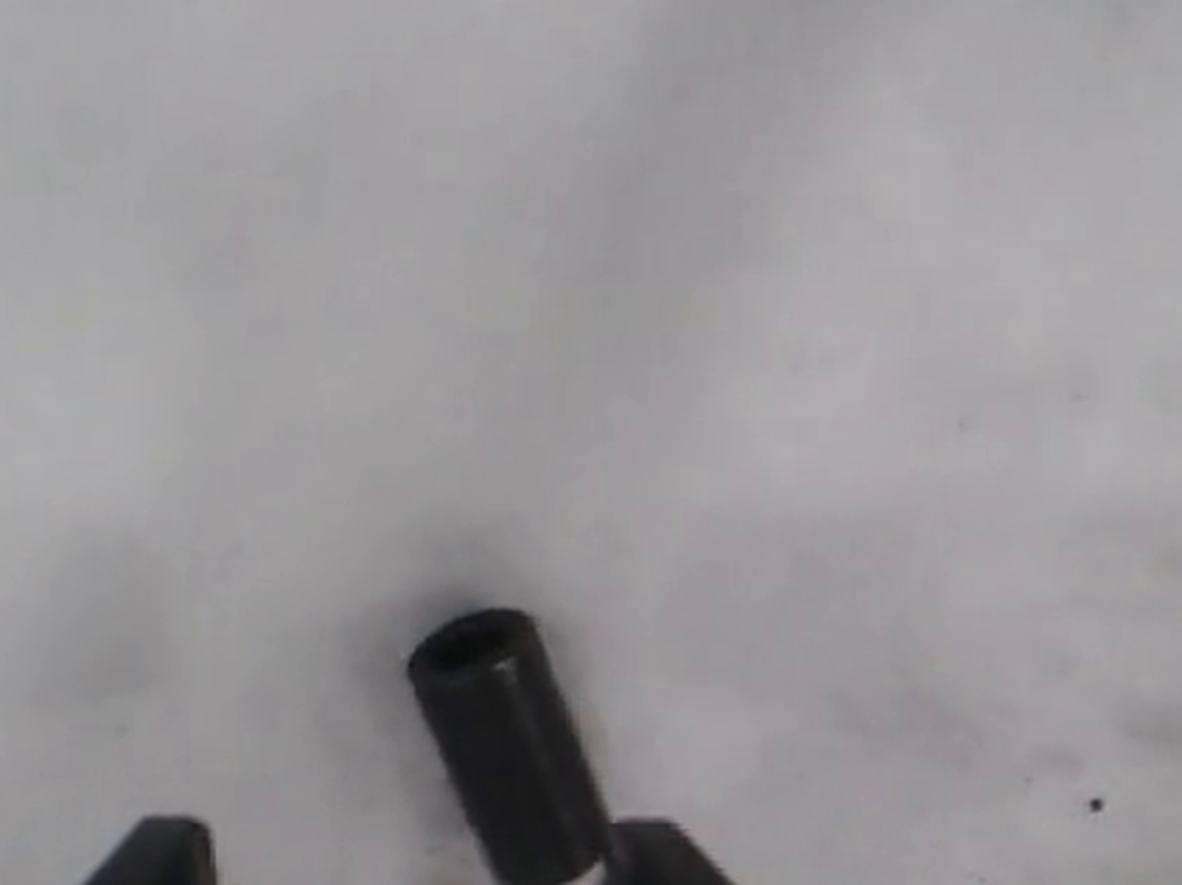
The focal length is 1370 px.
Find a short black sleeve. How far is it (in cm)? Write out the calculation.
Location: (513, 746)
Endpoints: (449, 776), (574, 727)
Size in pixels = sqrt((574 - 449)**2 + (776 - 727)**2) = 134 px
Physical size ~ 1.7 cm
Depth = focal length * physical size / size in pixels = 1370 * 1.7 / 134 = 17.4 cm
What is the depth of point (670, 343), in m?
0.174
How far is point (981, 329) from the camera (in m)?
0.175
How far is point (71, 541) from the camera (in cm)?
18.2
